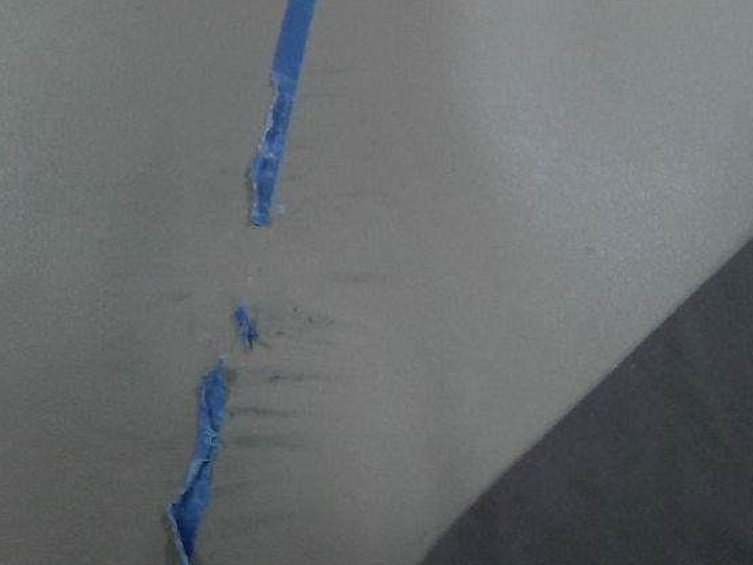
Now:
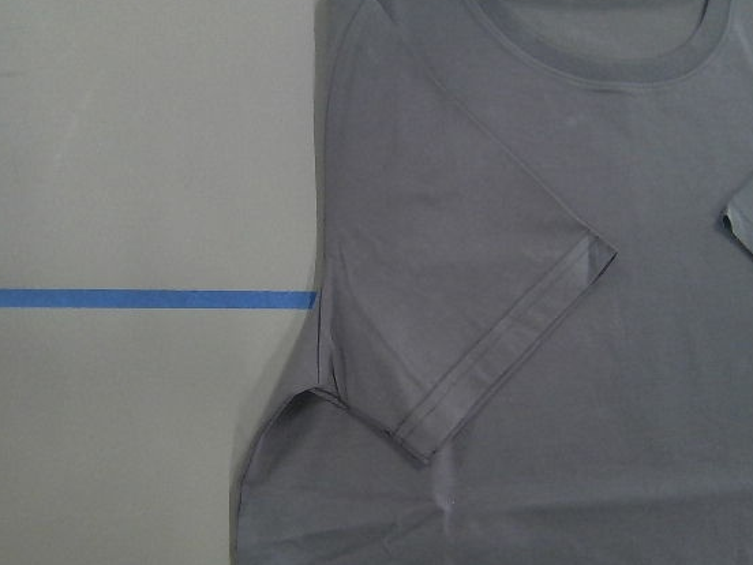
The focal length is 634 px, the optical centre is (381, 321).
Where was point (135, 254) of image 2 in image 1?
out of view
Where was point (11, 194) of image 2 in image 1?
[350, 533]
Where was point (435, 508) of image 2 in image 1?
out of view
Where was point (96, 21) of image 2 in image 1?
[504, 191]
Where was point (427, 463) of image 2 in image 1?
out of view
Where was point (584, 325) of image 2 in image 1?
out of view
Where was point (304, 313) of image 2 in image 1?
out of view
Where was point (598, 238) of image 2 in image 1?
out of view
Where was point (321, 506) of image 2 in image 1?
out of view
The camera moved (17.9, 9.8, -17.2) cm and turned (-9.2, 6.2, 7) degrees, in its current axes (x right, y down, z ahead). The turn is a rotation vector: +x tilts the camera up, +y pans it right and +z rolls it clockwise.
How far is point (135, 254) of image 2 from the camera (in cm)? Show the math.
Match in image 1: out of view, so can't triangulate
Depth by eye ~ 34.3 cm
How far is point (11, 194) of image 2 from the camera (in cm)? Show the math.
Match in image 1: (350, 533)
Lens distortion: small
With the camera's turn undone = (350, 533) rotated by (9.2, -6.2, -7) degrees = (303, 432)
Parallax in x = 303 - 11 = 292 px
Pixels from centre = 303 - 381 = -78 px
Depth = (focal length * move right - pixels from centre * move ahead) / parallax = (634 * 17.9 - (-78) * (-17.2)) / 292 = (11348.6 - 1341.6) / 292 = 10007 / 292 = 34.3 cm
